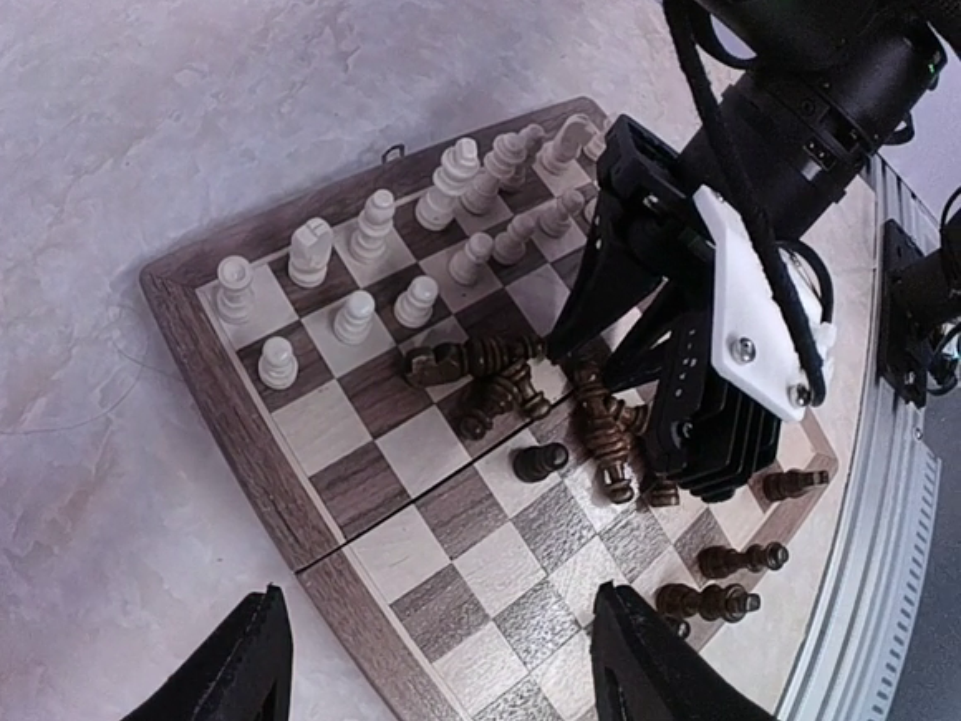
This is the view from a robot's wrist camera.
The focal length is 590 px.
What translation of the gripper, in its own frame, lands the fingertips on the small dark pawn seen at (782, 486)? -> right by 18.3 cm / down by 10.2 cm / forward by 13.6 cm
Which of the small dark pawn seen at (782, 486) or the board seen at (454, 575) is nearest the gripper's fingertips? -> the board
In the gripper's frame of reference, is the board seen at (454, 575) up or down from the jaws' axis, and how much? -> down by 9.7 cm
